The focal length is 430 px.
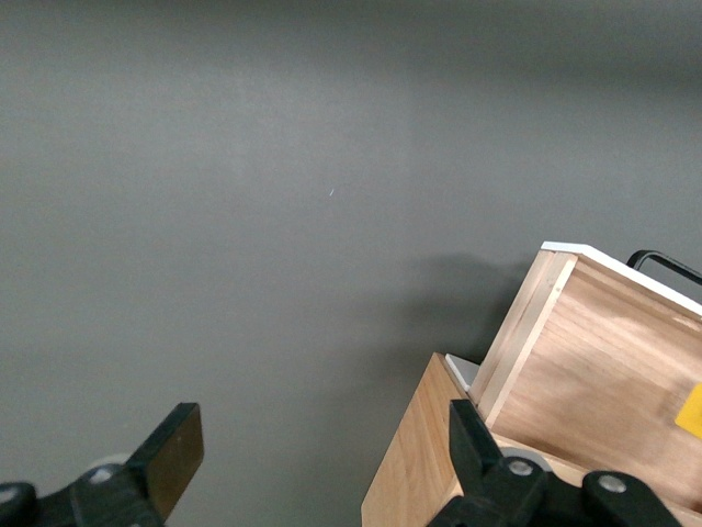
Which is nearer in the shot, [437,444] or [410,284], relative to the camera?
[437,444]

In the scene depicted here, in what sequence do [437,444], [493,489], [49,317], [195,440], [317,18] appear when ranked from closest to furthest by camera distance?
[493,489], [195,440], [437,444], [317,18], [49,317]

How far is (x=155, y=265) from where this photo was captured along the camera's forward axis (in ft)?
1.828

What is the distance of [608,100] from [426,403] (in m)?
0.447

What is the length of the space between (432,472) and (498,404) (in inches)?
4.12

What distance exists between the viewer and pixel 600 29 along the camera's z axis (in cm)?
52.0

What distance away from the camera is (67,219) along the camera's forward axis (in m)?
0.546

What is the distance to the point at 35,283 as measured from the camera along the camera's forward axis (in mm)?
559

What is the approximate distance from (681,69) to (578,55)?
13.2cm

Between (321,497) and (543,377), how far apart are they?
36.8 cm

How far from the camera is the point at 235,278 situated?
22.11 inches

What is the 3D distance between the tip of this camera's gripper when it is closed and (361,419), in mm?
459

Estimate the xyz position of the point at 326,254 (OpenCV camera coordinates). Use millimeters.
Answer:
(-37, -18, 559)

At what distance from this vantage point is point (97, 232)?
1.801 feet

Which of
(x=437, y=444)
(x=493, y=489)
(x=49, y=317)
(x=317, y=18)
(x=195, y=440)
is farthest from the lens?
(x=49, y=317)

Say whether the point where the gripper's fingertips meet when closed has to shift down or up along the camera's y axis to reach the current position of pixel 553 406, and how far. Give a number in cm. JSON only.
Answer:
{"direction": "down", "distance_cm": 9.0}

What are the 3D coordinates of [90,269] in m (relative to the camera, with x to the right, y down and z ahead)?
(-0.348, 0.002, 0.557)

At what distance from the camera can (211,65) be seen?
51.9cm

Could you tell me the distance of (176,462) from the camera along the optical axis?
0.424 ft

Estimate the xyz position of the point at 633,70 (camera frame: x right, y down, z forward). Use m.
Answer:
(0.350, -0.247, 0.528)

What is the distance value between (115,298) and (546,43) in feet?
2.108

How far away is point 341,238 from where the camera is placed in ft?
1.824

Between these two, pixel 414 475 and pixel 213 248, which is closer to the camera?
pixel 414 475

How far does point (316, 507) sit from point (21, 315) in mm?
488

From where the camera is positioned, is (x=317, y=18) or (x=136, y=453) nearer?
(x=136, y=453)

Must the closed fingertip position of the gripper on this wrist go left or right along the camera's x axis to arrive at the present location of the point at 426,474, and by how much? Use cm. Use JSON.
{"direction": "right", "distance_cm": 8.7}

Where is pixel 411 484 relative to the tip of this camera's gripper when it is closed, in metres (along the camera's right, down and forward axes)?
(0.075, 0.180, 0.309)
